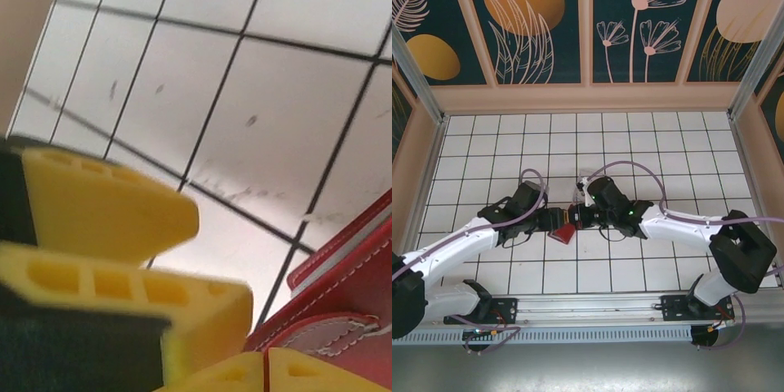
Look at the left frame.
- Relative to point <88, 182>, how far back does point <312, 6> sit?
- approximately 8.9 centimeters
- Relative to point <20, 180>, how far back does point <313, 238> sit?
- approximately 6.6 centimeters
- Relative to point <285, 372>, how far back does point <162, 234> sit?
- approximately 9.2 centimeters
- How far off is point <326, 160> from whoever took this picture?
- approximately 21.9 centimeters
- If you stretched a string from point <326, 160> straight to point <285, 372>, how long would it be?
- approximately 16.0 centimeters
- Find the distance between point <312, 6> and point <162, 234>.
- approximately 16.3 centimeters
